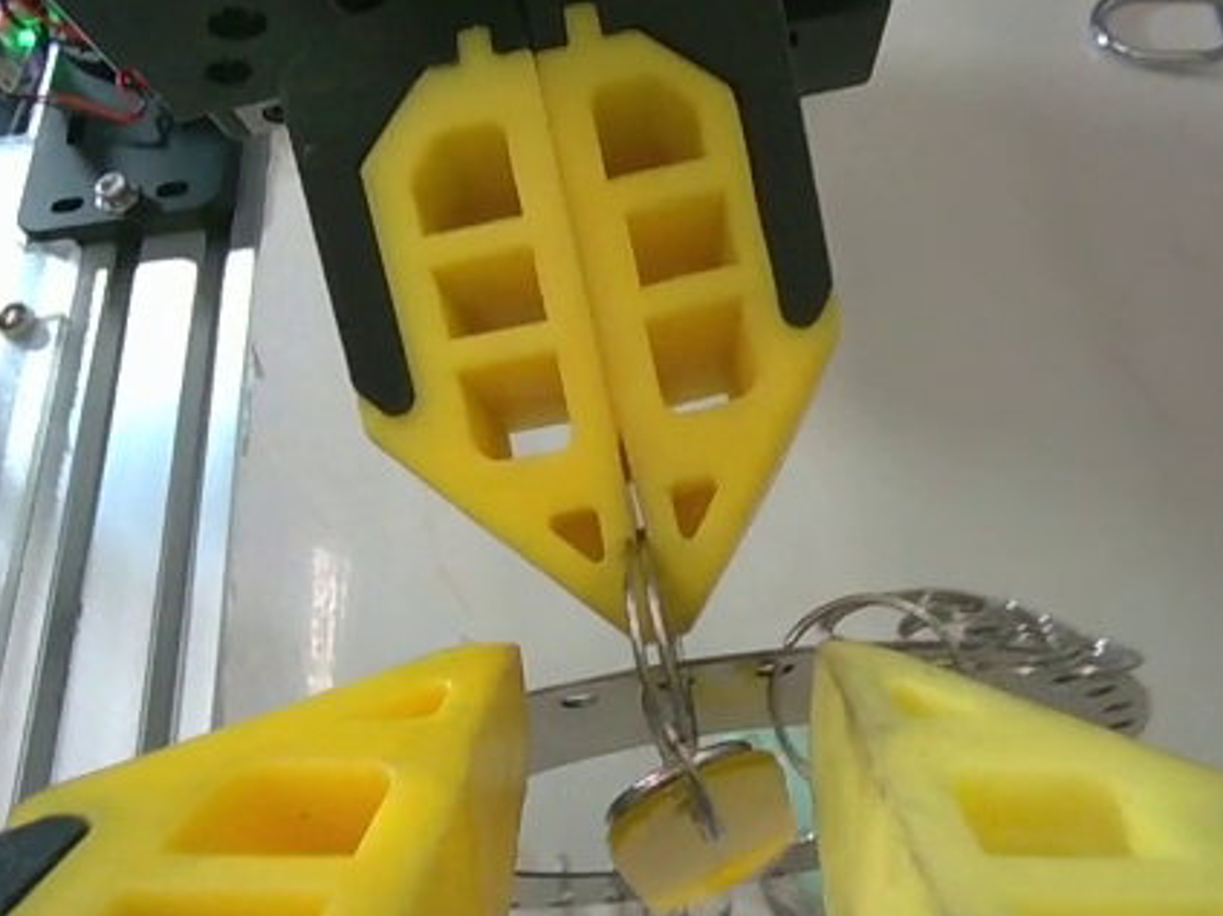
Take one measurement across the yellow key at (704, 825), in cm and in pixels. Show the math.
Physical size ≈ 1.9 cm
Edges: (617, 869), (785, 785)
Size in pixels = sqrt((785 - 617)^2 + (869 - 785)^2) = 188 px
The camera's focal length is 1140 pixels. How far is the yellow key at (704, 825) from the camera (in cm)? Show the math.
Distance = focal length * physical size / size in pixels = 1140 * 1.9 / 188 = 11.5 cm
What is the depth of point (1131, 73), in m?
0.376
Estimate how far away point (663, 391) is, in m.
0.127
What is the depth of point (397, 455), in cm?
11.5
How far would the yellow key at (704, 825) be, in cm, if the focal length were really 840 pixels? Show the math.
Distance = focal length * physical size / size in pixels = 840 * 1.9 / 188 = 8.5 cm
